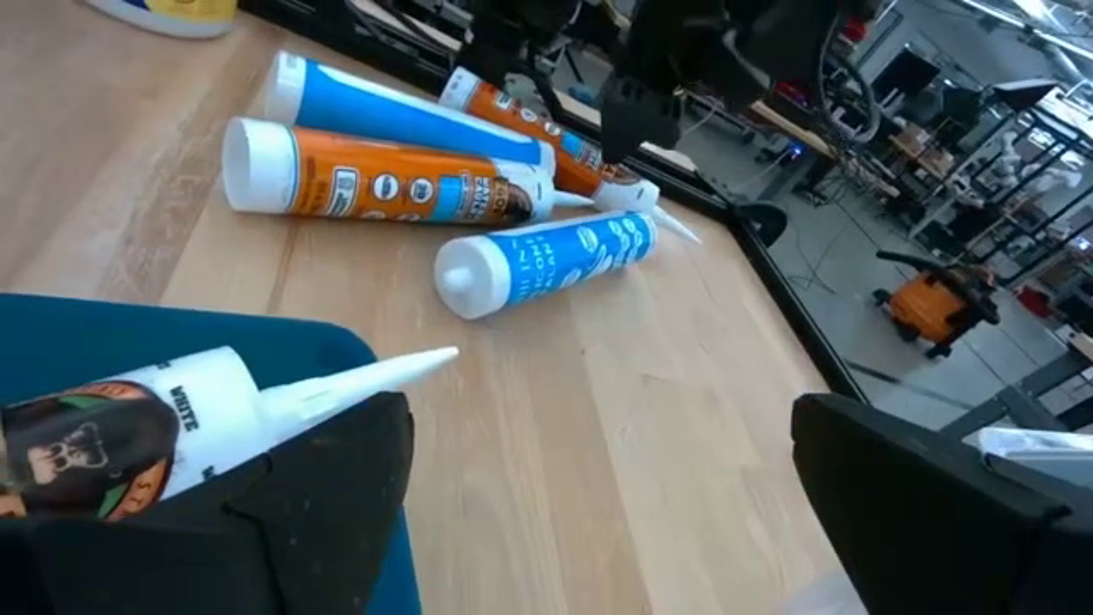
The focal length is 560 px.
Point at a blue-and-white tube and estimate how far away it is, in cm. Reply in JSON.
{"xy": [316, 96], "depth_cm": 35.5}
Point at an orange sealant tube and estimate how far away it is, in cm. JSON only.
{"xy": [301, 171], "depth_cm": 29.3}
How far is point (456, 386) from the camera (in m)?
0.298
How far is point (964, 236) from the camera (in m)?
4.778
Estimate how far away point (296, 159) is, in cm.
29.0
